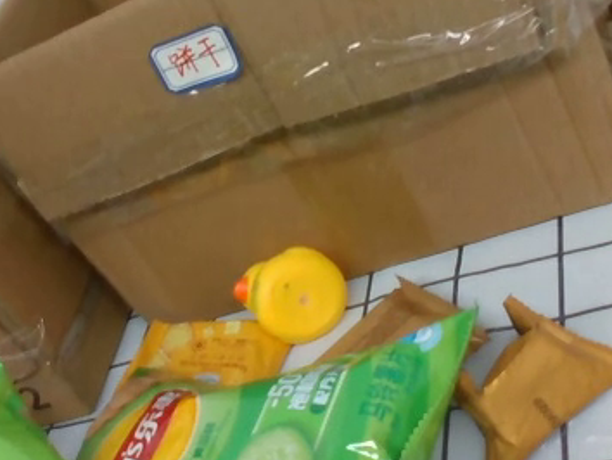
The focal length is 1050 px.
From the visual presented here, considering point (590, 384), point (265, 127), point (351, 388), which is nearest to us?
point (351, 388)

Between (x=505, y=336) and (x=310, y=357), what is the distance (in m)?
0.095

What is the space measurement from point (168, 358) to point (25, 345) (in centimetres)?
7.5

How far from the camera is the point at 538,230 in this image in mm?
517

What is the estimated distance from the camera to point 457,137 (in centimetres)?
47.8

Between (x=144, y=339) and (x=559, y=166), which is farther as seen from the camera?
(x=144, y=339)

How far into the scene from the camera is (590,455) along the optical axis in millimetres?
409

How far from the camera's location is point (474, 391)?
0.428m

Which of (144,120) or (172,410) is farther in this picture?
(144,120)

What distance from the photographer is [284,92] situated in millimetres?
461

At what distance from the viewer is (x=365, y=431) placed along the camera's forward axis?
1.194 feet

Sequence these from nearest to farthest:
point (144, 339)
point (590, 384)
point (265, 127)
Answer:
point (590, 384)
point (265, 127)
point (144, 339)

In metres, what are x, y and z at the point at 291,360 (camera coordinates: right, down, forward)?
(-0.007, 0.065, 0.519)

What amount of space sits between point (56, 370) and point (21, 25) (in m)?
0.187

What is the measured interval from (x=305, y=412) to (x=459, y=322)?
0.222 ft

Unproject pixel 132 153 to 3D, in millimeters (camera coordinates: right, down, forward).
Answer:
(-82, -37, 494)

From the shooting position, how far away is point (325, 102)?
18.26 inches

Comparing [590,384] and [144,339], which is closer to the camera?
[590,384]

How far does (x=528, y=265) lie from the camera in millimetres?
502

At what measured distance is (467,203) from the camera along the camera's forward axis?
50.7 cm

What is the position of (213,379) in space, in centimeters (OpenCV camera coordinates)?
(-4.5, 7.3, 50.9)

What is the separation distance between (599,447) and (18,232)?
307 mm

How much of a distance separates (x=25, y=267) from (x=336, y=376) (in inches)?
8.96
